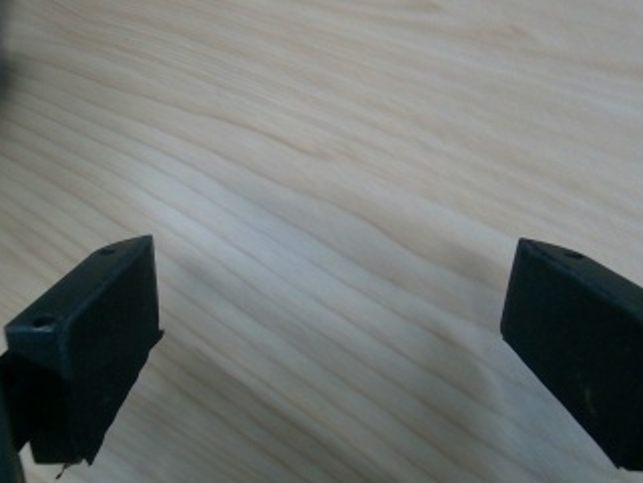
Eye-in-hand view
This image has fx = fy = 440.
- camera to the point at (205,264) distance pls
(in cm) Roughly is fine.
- 12 cm
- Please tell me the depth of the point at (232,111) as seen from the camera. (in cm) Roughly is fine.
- 15 cm
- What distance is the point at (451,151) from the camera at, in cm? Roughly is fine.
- 15 cm
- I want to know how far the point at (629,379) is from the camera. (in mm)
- 66 mm
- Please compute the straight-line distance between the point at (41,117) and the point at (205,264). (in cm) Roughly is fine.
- 9 cm
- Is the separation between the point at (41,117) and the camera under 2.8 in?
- no
